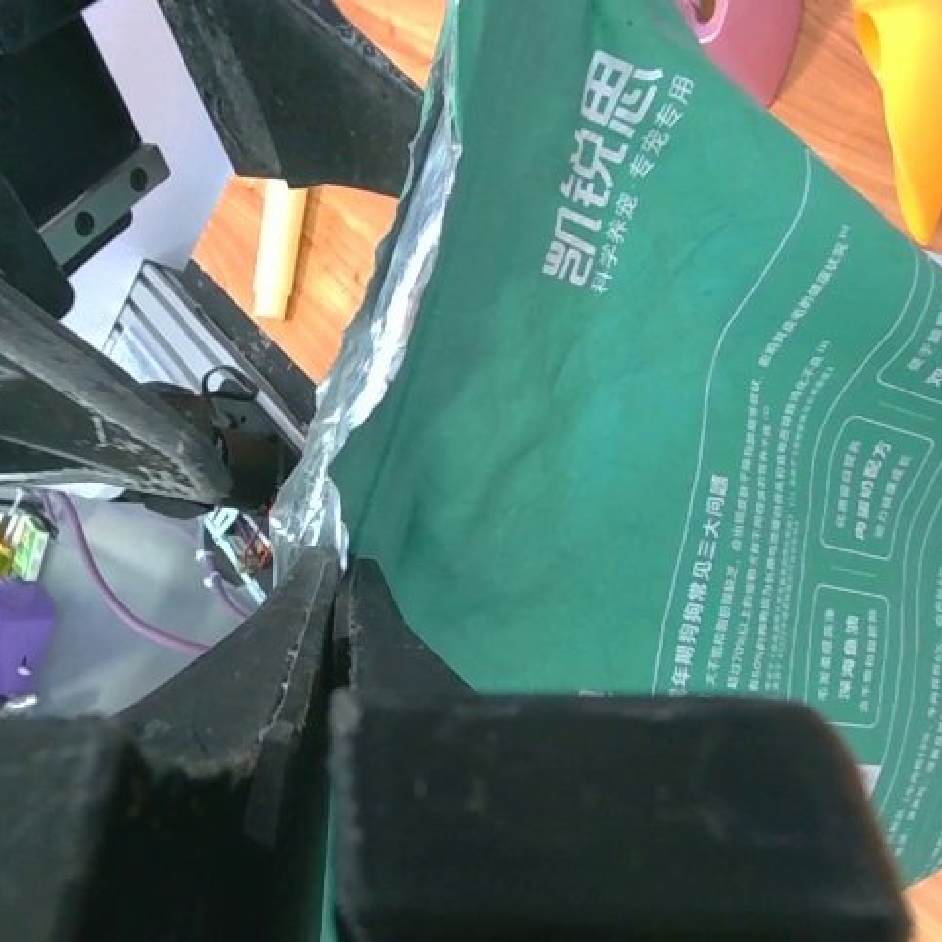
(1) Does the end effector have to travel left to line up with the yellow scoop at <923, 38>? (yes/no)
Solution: No.
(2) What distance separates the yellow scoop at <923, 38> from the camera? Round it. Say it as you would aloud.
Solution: Thirty-six centimetres.
